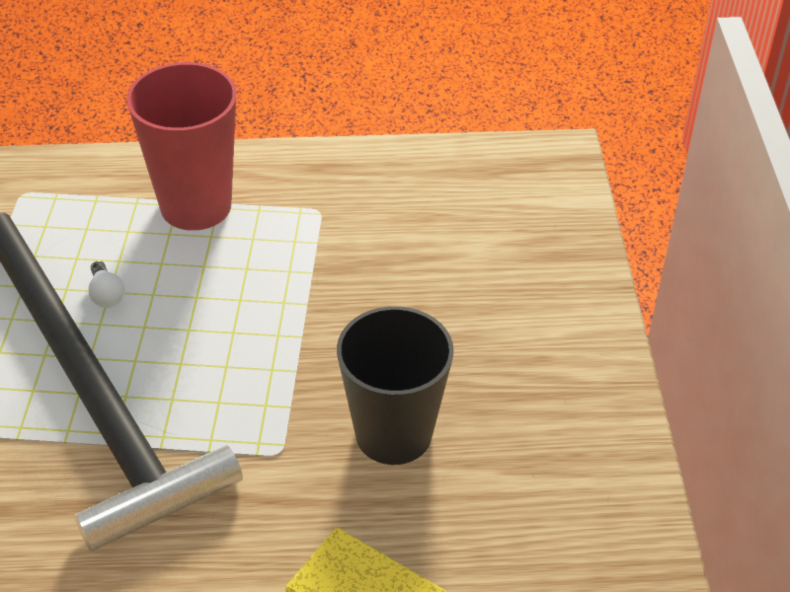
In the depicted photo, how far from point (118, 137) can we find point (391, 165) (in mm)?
1513

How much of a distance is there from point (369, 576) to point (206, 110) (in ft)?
1.394

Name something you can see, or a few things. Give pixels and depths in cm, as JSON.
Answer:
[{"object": "hammer", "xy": [110, 415], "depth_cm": 94.4}]

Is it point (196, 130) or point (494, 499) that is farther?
point (196, 130)

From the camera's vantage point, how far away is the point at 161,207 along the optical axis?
1.104 meters

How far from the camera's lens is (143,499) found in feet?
2.940

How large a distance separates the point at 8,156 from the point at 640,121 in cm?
167.5

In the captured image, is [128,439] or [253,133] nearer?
[128,439]

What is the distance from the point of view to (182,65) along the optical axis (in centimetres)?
107.1

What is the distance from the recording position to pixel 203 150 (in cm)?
103.9

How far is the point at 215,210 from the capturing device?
3.605ft

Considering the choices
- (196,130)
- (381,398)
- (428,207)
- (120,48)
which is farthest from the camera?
(120,48)

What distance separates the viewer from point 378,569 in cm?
85.9

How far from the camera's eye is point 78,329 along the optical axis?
1007mm

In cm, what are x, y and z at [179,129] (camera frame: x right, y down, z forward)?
(-16.0, -12.3, 101.6)

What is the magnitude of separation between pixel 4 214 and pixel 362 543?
1.382ft

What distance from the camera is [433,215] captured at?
3.693 ft

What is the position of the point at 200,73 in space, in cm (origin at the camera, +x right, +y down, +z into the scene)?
(-15.2, -17.5, 107.5)
